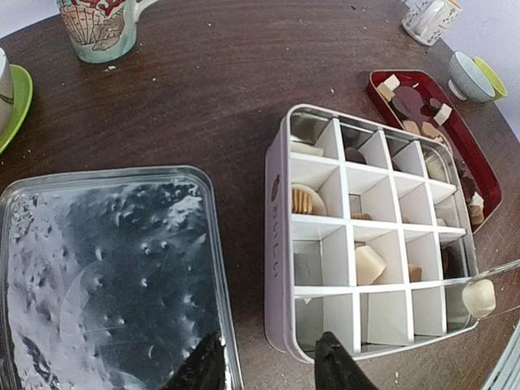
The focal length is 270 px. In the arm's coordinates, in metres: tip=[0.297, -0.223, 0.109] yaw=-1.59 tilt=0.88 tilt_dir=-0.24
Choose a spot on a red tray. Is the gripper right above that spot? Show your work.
Red tray: at (456, 129)
Going straight down, the gripper lands at: (236, 332)
Gap right in the image ≈ 0.324 m
Gap up in the image ≈ 0.261 m
Image right, in the arm's axes = (cos(yaw), sin(yaw)) = (cos(-1.59), sin(-1.59)) = (-0.019, -1.000)
Image up, in the arm's axes = (-sin(yaw), cos(yaw)) = (1.000, -0.019)
Move = gap right × image right + gap up × image up = 0.324 × (-0.019, -1.000) + 0.261 × (1.000, -0.019) = (0.255, -0.329) m
Target = tip + move = (0.297, -0.223) + (0.255, -0.329) = (0.552, -0.552) m
Length of the move = √(0.255² + (-0.329)²) = 0.416 m
Lined up (within 0.02 m)? 0.416 ≥ 0.02, so no
